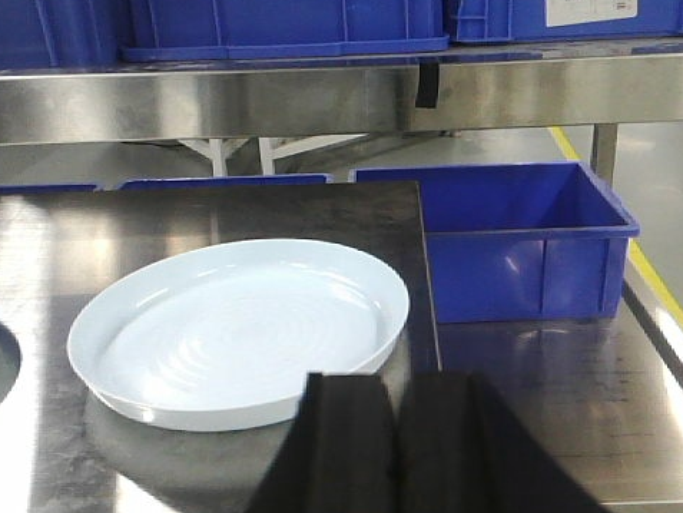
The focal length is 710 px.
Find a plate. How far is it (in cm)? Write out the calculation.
Pixel: (206, 340)
Edges: (71, 364), (407, 305)
Size in the image = √((407 − 71)² + (364 − 305)²) = 341 px
Real size ≈ 17.5 cm
Distance = focal length × real size / size in the image = 710 × 17.5 / 341 = 36.4 cm
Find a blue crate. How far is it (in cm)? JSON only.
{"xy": [527, 240], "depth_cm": 109.0}
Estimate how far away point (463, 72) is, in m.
0.589
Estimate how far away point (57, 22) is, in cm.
65.6
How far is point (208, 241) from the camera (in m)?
0.530
